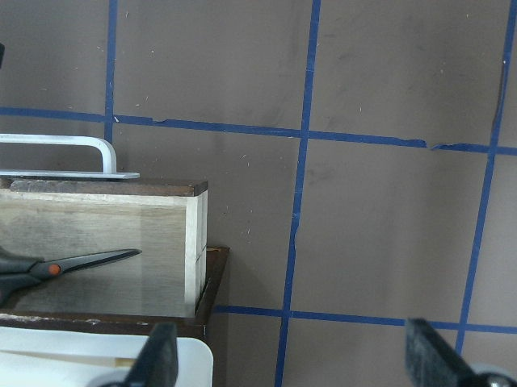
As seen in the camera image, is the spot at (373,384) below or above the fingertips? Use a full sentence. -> The spot at (373,384) appears below the fingertips in the camera image.
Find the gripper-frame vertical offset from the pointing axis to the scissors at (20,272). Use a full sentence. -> The TCP, moving up or down in the gripper frame to center on the scissors at (20,272), needs to go 3.6 cm down.
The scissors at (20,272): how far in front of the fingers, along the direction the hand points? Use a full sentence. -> The forward distance from the fingertips along the gripper's pointing direction to the scissors at (20,272) is 19.1 cm.
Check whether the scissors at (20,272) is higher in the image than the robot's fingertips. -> Yes.
